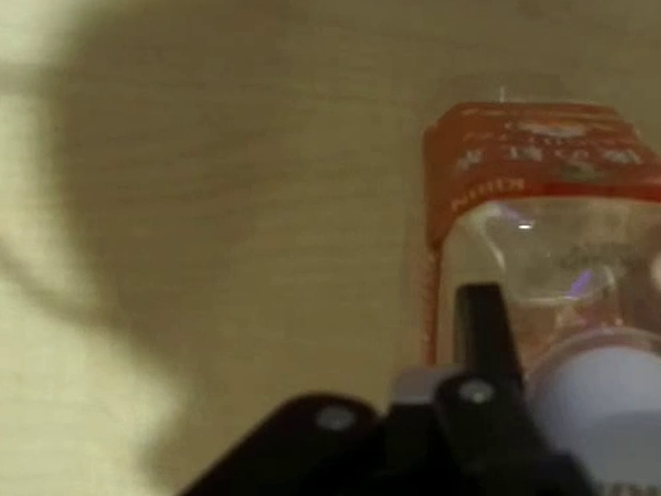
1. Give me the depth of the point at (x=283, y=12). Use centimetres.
The depth is 33.4 cm.
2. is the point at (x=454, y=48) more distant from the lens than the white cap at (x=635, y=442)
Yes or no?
yes
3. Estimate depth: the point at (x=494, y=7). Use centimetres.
It's 32.4 cm away.
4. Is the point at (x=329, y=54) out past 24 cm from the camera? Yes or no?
yes
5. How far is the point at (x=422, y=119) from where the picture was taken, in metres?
0.341 m.
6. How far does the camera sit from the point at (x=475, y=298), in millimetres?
Close to 158 mm.
